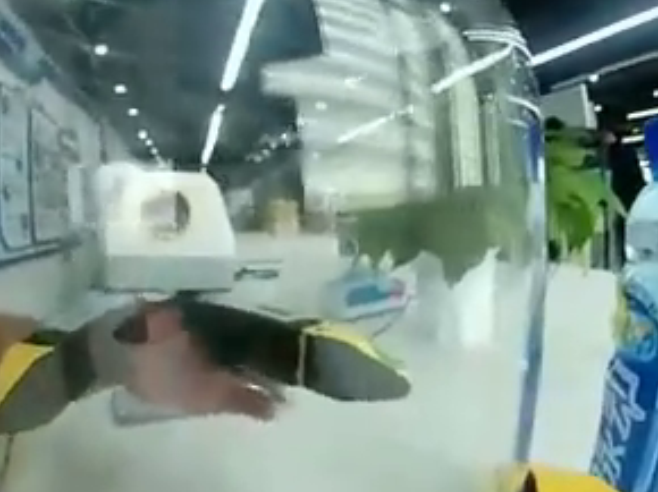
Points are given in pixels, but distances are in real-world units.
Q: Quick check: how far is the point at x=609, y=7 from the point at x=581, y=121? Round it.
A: 1.3m.
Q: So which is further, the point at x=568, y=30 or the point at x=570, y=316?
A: The point at x=568, y=30.
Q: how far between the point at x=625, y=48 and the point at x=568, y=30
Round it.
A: 0.7m.
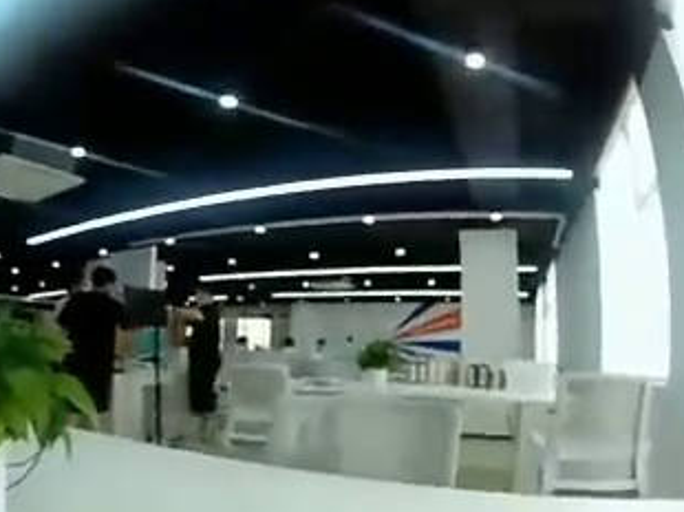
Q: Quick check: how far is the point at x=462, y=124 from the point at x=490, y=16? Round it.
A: 1.1m.
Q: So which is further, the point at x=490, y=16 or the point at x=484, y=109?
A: The point at x=484, y=109.
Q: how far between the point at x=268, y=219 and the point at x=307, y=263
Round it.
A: 0.6m.
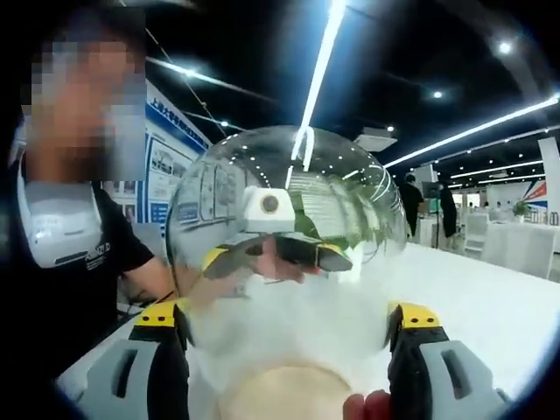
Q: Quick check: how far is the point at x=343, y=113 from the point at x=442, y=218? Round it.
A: 3.0m.
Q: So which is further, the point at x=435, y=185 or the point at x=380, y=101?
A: The point at x=435, y=185.
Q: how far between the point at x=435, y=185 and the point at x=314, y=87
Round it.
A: 3.1m.
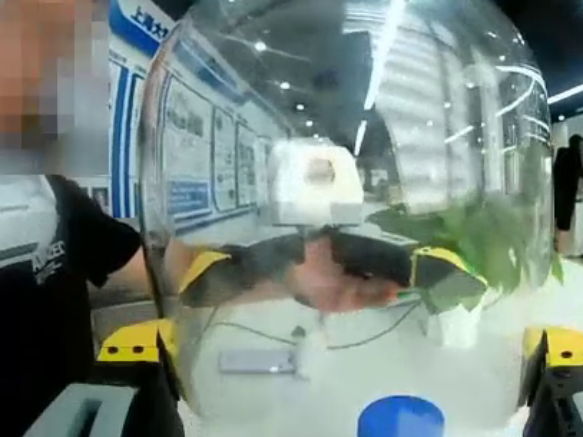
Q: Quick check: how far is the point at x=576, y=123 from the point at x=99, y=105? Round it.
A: 5.8m.
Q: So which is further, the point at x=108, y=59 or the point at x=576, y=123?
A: The point at x=576, y=123.
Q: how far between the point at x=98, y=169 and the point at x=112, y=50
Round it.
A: 0.8m.
